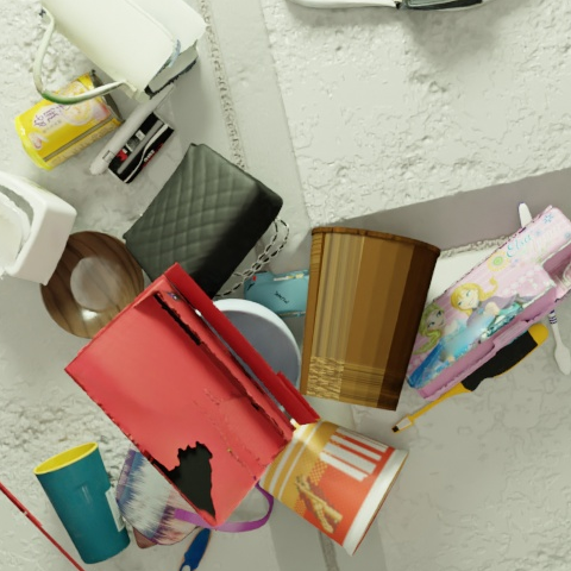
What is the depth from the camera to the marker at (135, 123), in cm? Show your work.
Edges: (166, 85), (93, 175)
True span parallel to the image plane ≈ 12.7 cm
Span in the image = √((166 - 93)² + (175 - 85)²) = 116 px
Focal length ≈ 1090 px
Distance from the camera = focal length × true span / span in the image = 1090 × 12.7 / 116 = 119.3 cm
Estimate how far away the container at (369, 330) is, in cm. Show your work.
Edges: (378, 231), (353, 405)
True span parallel to the image plane ≈ 17.8 cm
Span in the image = √((378 - 353)² + (405 - 231)²) = 176 px
Distance from the camera = focal length × true span / span in the image = 1090 × 17.8 / 176 = 110.2 cm
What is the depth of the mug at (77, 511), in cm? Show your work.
Edges: (62, 451), (109, 559)
True span parallel to the image plane ≈ 13.2 cm
Span in the image = √((109 - 62)² + (559 - 451)²) = 118 px
Distance from the camera = focal length × true span / span in the image = 1090 × 13.2 / 118 = 121.9 cm
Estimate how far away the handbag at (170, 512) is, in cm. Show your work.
Edges: (118, 473), (268, 521)
True span parallel to the image plane ≈ 17.3 cm
Span in the image = √((268 - 118)² + (521 - 473)²) = 157 px
Distance from the camera = focal length × true span / span in the image = 1090 × 17.3 / 157 = 120.1 cm
